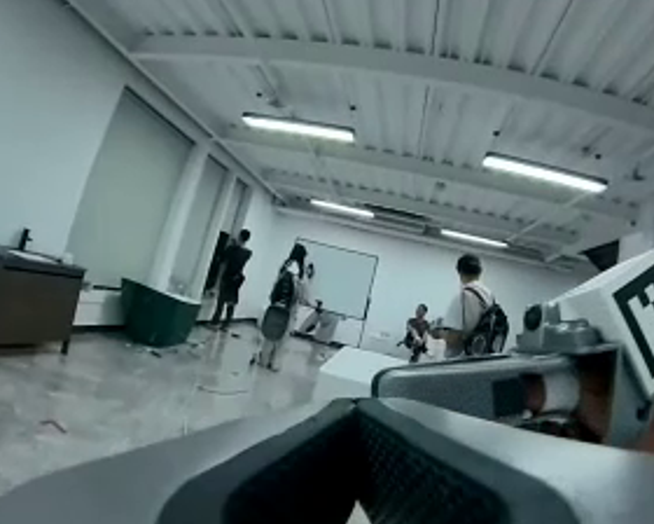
Input: Depth to the point at (x=24, y=160), please. Answer in a sentence.
Output: Seen from the camera, the point at (x=24, y=160) lies at a depth of 7.9 feet.
Input: I need to know which is nearer the camera, the point at (x=288, y=200) or the point at (x=377, y=15). Answer in a sentence.
Output: The point at (x=288, y=200) and the point at (x=377, y=15) differ in depth, and the closer of them is the point at (x=377, y=15).
Input: What's the distance from my viewpoint to the point at (x=594, y=171)? Answer in a sentence.
Output: The camera sees the point at (x=594, y=171) at a depth of 10.4 feet.
